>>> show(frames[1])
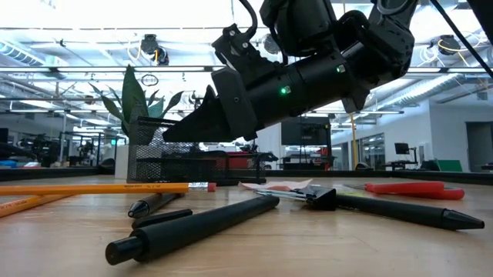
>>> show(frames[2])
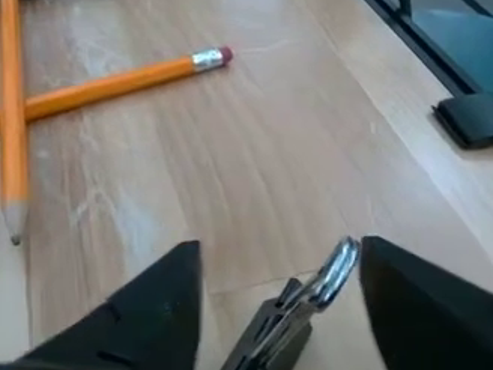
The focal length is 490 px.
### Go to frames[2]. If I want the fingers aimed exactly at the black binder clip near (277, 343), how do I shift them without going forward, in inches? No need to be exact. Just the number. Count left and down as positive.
(0, 1)

